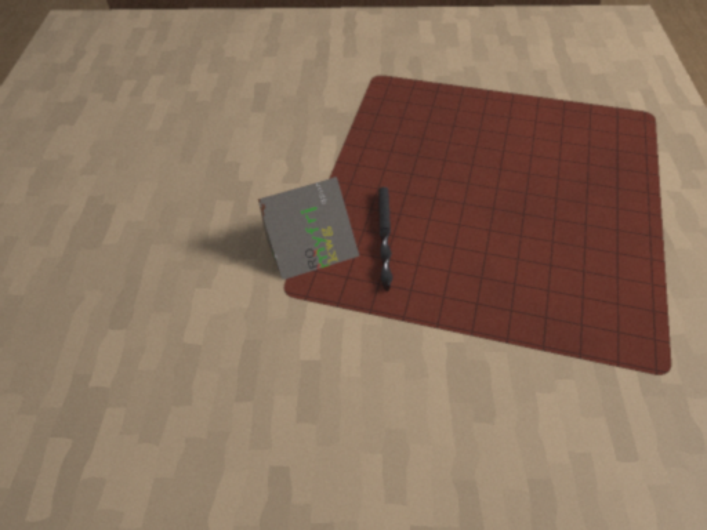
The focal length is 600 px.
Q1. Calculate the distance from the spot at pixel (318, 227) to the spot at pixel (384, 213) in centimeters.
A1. 5.6 centimeters.

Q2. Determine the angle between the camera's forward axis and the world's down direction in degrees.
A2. 38°.

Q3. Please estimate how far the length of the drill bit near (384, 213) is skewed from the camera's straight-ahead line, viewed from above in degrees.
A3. 2°.

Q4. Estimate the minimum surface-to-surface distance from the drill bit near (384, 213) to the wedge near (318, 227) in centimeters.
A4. 1.6 centimeters.

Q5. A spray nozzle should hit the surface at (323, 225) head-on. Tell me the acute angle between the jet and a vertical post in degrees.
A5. 44°.

